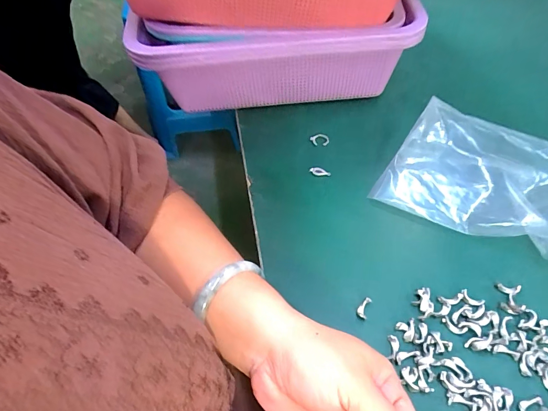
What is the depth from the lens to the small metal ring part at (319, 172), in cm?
37.0
